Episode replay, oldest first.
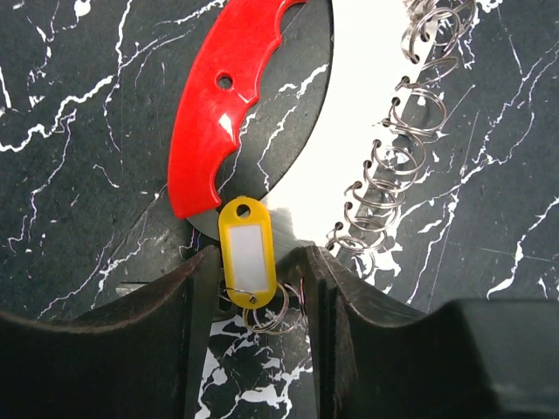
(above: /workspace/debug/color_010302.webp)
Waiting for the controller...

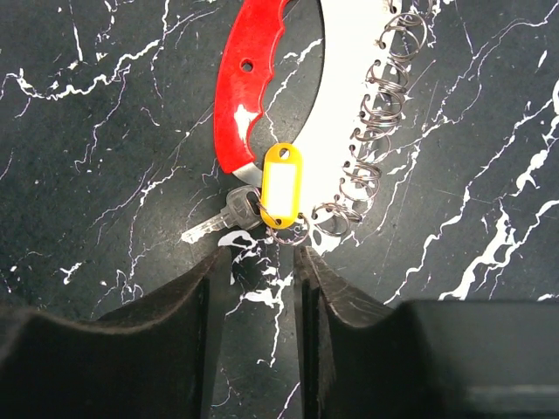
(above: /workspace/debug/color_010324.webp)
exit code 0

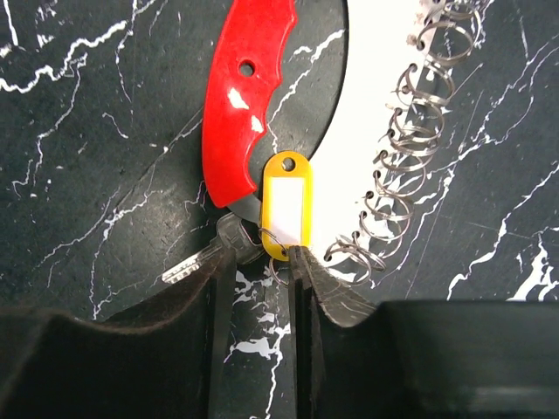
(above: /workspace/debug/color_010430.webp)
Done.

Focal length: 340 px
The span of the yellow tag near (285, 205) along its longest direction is 49 millimeters.
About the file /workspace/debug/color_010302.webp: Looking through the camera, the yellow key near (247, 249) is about 141 millimeters away.
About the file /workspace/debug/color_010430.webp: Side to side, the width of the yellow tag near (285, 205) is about 23 millimeters.
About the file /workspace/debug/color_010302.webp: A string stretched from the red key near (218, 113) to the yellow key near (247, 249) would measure 57 millimeters.
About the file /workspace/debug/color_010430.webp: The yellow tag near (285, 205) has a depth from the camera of 152 millimeters.
